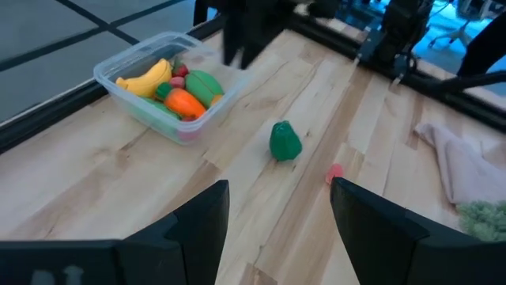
- How much do the fingers need to go left or right to get in line with the orange carrot?
- left: 11.7 cm
- Sideways move to line up with the dark green pepper, please.
- right: 3.2 cm
- what's the forward distance to the dark green pepper from the fingertips along the gripper's pointing direction
- roughly 24.8 cm
- How far does the hand have to reach forward to get level with the orange carrot?
- roughly 28.0 cm
